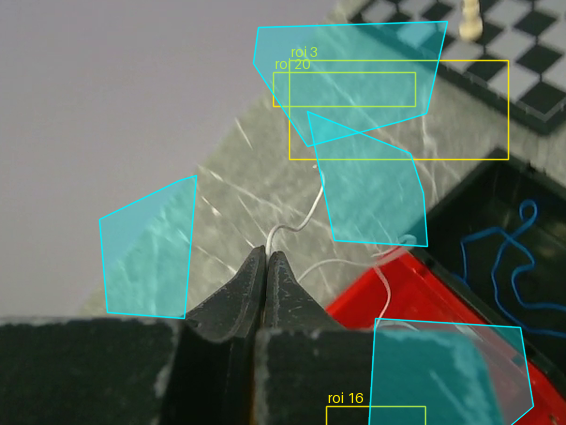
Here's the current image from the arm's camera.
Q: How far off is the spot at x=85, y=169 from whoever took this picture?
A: About 18.4 inches
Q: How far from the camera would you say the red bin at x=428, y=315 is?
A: About 14.0 inches
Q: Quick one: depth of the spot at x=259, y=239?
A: About 18.7 inches
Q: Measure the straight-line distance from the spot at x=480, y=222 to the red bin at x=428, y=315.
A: About 4.2 inches
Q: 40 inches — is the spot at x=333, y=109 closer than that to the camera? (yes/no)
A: Yes
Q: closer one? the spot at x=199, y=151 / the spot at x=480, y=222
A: The spot at x=480, y=222
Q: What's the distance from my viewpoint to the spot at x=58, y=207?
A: About 18.6 inches
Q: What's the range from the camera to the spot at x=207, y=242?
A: About 20.0 inches
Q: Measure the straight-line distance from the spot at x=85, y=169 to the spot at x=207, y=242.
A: About 7.1 inches
